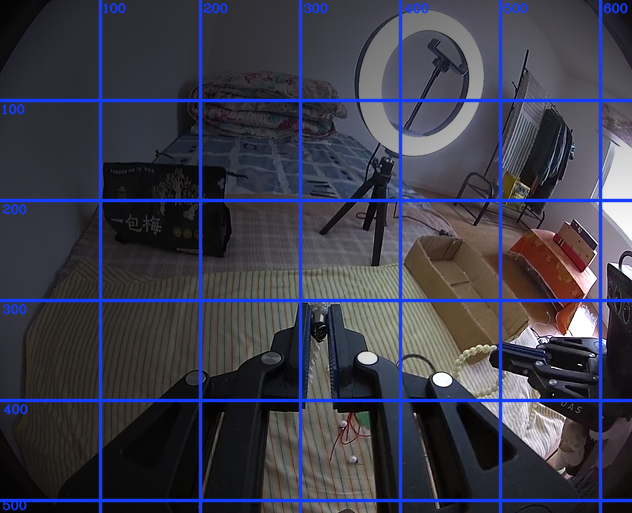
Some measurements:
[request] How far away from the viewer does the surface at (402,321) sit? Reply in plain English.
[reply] The surface at (402,321) lies at roughly 35.3 cm from the camera.
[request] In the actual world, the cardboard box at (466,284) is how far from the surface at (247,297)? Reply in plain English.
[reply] In the real scene, the cardboard box at (466,284) and the surface at (247,297) are separated by 44.7 cm, point to point.
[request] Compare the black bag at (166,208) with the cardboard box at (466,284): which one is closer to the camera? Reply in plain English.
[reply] Of the two, the black bag at (166,208) and the cardboard box at (466,284), the one nearest the camera is the black bag.
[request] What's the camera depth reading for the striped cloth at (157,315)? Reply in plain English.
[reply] The photo places the striped cloth at (157,315) at a depth of 26.0 cm.
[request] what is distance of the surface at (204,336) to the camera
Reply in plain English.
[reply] The distance between the camera and the surface at (204,336) comes out to 26.2 cm.
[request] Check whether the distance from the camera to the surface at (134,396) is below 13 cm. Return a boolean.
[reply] False
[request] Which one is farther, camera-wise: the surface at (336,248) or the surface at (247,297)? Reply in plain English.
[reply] Comparing the surface at (336,248) with the surface at (247,297), the object at greater depth is the surface at (336,248).
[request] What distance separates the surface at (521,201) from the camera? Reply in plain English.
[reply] The depth of the surface at (521,201) is 175.9 cm.
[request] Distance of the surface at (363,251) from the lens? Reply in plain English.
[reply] Judging by eye, the surface at (363,251) is 48.3 cm from the camera.
